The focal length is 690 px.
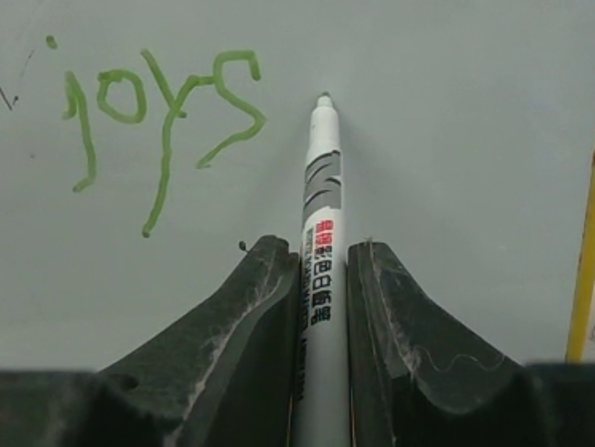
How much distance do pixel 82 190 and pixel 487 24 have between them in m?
0.146

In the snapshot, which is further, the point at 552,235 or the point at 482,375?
the point at 552,235

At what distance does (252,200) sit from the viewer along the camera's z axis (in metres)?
0.234

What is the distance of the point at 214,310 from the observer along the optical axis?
10.0 cm

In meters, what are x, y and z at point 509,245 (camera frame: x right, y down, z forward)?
(0.071, 0.007, 0.229)

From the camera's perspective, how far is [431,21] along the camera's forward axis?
7.42 inches

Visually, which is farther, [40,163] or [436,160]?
[40,163]

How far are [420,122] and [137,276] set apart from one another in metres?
0.122

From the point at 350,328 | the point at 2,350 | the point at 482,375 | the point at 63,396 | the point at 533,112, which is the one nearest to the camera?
the point at 63,396

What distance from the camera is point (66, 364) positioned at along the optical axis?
297mm

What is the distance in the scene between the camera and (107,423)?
0.034 metres

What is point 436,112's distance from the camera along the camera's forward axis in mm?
205

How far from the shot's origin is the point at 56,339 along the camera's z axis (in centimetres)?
28.9

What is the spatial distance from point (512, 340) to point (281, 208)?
0.325 ft

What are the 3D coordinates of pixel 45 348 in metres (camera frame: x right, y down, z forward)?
(-0.102, 0.051, 0.293)

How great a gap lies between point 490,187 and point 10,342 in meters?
0.203

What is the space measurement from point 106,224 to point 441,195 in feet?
0.386

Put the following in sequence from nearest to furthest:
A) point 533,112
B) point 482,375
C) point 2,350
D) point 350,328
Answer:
1. point 482,375
2. point 350,328
3. point 533,112
4. point 2,350

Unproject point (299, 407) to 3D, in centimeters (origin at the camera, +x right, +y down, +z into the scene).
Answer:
(0.0, 2.8, 10.7)

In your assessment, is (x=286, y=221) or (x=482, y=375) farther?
(x=286, y=221)

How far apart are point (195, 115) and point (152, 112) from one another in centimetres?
1.4

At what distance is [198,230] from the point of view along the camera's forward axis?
24.6cm

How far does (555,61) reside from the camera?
0.189 metres
